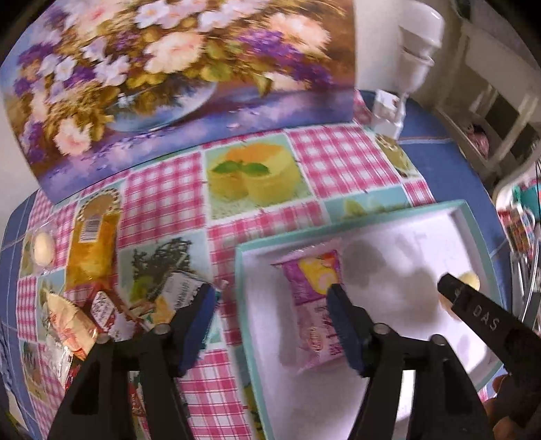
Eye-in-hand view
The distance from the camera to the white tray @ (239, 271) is 6.7 inches.
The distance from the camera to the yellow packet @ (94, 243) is 6.6 inches.
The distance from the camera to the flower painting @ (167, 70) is 7.7 inches.
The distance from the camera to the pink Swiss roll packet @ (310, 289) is 5.8 inches.
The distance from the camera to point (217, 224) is 8.8 inches.
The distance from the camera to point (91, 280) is 6.4 inches.
